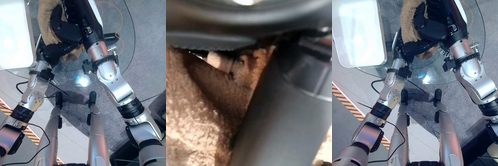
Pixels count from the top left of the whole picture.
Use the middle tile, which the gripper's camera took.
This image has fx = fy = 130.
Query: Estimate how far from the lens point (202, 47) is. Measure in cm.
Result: 6.6 cm
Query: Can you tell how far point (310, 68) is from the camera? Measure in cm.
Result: 5.4 cm
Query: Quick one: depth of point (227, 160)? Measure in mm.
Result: 76 mm
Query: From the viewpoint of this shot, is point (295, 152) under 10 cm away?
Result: yep
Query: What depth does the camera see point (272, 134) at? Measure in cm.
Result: 6.0 cm
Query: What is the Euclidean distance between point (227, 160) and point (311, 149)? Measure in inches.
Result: 1.9 in
